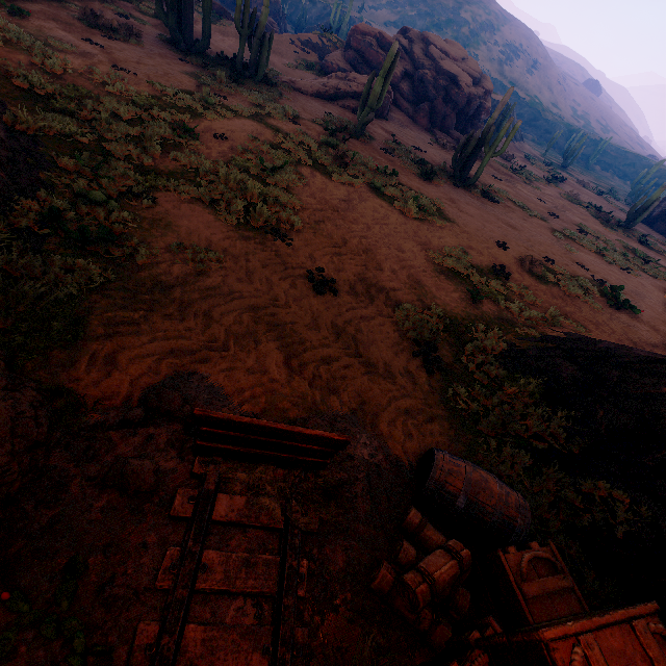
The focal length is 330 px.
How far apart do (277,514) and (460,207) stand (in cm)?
1339

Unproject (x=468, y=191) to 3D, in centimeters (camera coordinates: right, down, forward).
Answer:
(627, -651, 1538)

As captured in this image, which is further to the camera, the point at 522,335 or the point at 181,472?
the point at 522,335

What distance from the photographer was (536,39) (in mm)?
71188

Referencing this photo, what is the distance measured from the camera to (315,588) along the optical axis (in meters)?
2.63

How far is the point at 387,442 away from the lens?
4.03 meters

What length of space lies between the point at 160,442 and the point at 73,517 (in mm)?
780

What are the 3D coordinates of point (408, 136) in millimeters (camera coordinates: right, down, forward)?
(4422, -11496, 19516)

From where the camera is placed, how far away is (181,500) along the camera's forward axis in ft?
8.53

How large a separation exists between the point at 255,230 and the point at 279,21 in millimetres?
45209

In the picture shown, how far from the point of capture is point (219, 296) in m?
5.06

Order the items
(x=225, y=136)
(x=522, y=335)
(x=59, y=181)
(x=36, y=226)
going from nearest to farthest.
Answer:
(x=36, y=226), (x=59, y=181), (x=522, y=335), (x=225, y=136)

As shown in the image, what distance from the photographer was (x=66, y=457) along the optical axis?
2697mm

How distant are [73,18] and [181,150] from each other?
10.7m

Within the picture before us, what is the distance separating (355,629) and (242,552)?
3.37 ft

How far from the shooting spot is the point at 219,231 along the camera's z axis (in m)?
6.28

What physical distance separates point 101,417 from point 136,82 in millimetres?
11162

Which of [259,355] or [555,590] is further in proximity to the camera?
[259,355]

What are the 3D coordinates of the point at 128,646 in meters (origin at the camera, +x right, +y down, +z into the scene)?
(-1.27, 1.95, 2.07)

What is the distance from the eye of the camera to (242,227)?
665cm

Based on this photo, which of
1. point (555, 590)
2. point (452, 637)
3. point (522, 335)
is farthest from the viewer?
point (522, 335)

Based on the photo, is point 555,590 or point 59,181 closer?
point 555,590

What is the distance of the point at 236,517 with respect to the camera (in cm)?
264
